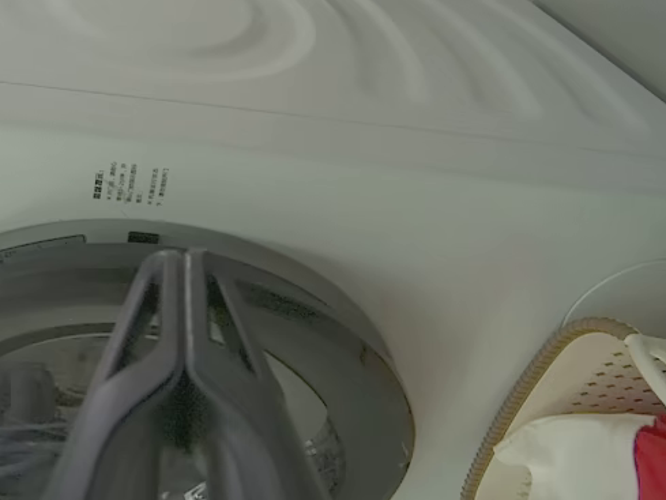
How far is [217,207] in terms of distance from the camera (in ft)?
1.46

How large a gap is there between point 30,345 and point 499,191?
35.4cm

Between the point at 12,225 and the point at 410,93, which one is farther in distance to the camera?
the point at 410,93

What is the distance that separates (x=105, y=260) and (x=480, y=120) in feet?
0.97

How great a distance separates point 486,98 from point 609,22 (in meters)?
0.30

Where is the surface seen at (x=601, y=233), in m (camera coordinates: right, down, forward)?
(0.184, -0.013, 0.540)

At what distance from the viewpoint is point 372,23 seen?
671 millimetres

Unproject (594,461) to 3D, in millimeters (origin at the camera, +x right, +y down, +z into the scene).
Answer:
(197, 165, 598)

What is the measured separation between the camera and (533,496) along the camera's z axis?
0.67 meters

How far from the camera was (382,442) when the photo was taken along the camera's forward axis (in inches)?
22.85

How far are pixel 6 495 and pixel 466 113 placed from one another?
0.53 m

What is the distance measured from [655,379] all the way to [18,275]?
40.4 cm

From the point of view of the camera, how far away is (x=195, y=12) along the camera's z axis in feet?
1.95

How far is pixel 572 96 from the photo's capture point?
2.023 ft

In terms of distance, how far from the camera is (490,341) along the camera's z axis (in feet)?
1.93

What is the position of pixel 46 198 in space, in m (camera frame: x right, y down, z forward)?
(-0.185, -0.033, 0.409)

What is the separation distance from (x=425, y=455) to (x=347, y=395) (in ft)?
0.55

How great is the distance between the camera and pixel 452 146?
0.49m

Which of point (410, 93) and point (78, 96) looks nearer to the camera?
point (78, 96)

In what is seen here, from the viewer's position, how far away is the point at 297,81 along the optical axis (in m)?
0.52
